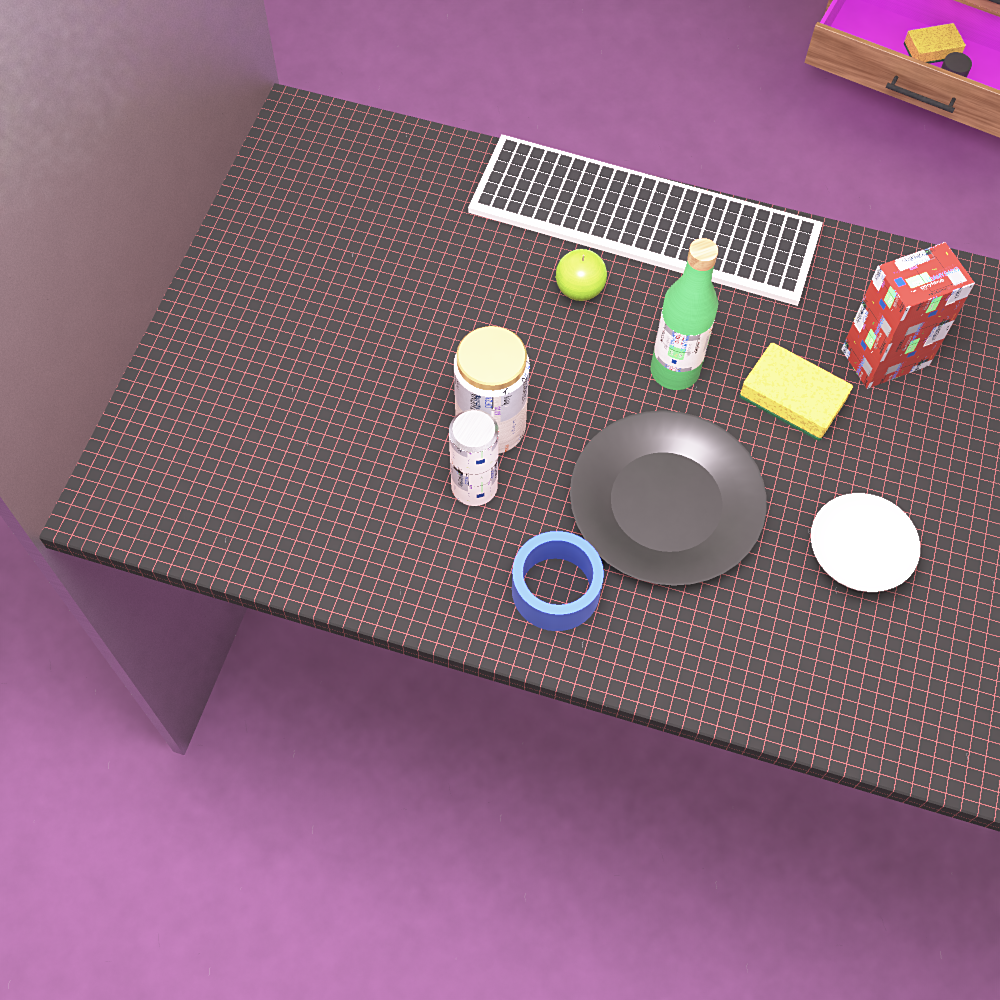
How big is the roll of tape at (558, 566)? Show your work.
Real size: about 10.7 cm
Opposite edges: (558, 531), (558, 630)
Size in the image = 630 - 531 = 99 px
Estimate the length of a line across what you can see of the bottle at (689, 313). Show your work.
Real size: about 5.7 cm
Opposite edges: (663, 307), (713, 320)
Size in the image = sqrt((713 - 663)^2 + (320 - 307)^2) = 52 px
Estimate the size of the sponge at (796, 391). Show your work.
Real size: about 10.9 cm
Opposite edges: (753, 368), (836, 413)
Size in the image = sqrt((836 - 753)^2 + (413 - 368)^2) = 94 px
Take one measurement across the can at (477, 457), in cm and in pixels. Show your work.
Real size: about 5.0 cm
Opposite edges: (450, 457), (497, 457)
Size in the image = 497 - 450 = 47 px
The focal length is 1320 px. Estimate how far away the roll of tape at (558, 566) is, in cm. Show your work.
Distance = focal length * real size / size in the image = 1320 * 10.7 / 99 = 142.7 cm
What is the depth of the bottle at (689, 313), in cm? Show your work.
Distance = focal length * real size / size in the image = 1320 * 5.7 / 52 = 144.7 cm
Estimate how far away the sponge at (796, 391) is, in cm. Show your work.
Distance = focal length * real size / size in the image = 1320 * 10.9 / 94 = 153.1 cm
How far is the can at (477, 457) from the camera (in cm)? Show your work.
Distance = focal length * real size / size in the image = 1320 * 5.0 / 47 = 140.4 cm
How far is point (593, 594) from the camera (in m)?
1.41
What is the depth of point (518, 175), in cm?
170.7
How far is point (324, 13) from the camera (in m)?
3.01
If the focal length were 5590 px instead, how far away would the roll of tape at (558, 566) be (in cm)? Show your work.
Distance = focal length * real size / size in the image = 5590 * 10.7 / 99 = 604.2 cm
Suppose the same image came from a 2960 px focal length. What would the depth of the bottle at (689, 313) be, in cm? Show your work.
Distance = focal length * real size / size in the image = 2960 * 5.7 / 52 = 324.5 cm
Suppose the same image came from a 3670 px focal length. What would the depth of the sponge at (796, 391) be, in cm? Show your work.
Distance = focal length * real size / size in the image = 3670 * 10.9 / 94 = 425.6 cm
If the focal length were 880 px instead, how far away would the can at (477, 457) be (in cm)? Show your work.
Distance = focal length * real size / size in the image = 880 * 5.0 / 47 = 93.6 cm
